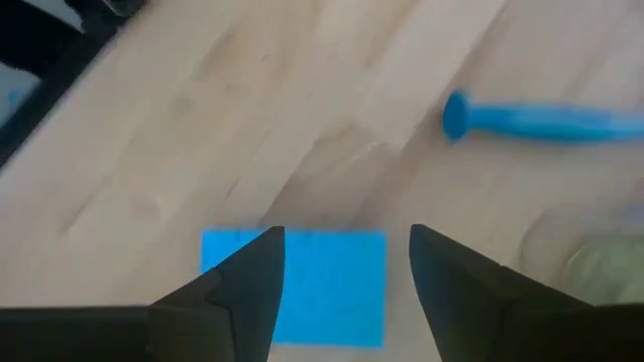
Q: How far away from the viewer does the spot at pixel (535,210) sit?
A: Seen from the camera, the spot at pixel (535,210) lies at a depth of 0.201 m.
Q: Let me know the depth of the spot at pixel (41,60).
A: The image puts the spot at pixel (41,60) at a depth of 0.211 m.
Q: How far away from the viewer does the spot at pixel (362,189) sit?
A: The spot at pixel (362,189) appears at a camera distance of 0.202 m.
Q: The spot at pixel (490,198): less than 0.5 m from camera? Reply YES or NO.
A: YES
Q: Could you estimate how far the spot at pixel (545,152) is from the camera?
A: The spot at pixel (545,152) sits 0.205 m from the camera.
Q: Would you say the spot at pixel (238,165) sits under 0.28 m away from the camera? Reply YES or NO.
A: YES
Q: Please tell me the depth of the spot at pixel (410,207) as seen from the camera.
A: Measured from the camera, the spot at pixel (410,207) is 0.200 m away.
